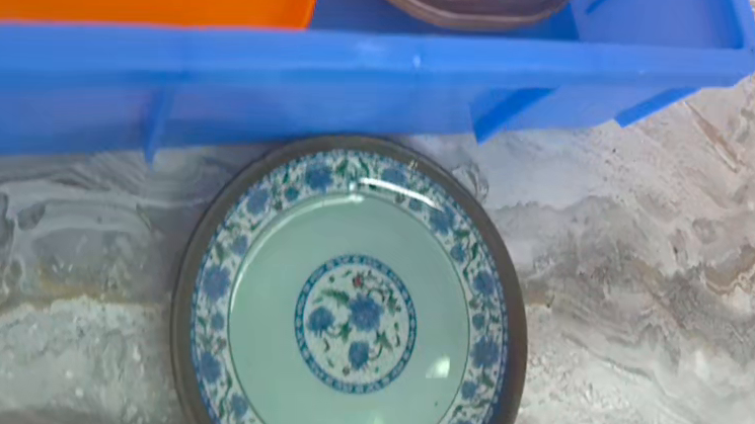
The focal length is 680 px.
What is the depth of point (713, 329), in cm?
38.9
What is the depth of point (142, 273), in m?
0.255
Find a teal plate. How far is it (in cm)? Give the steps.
Pixel: (351, 297)
Edges: (172, 335), (524, 335)
Apparent size = 524 - 172 = 352 px
Physical size ≈ 14.8 cm
Distance = focal length × physical size / apparent size = 680 × 14.8 / 352 = 28.6 cm
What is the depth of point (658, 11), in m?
0.334
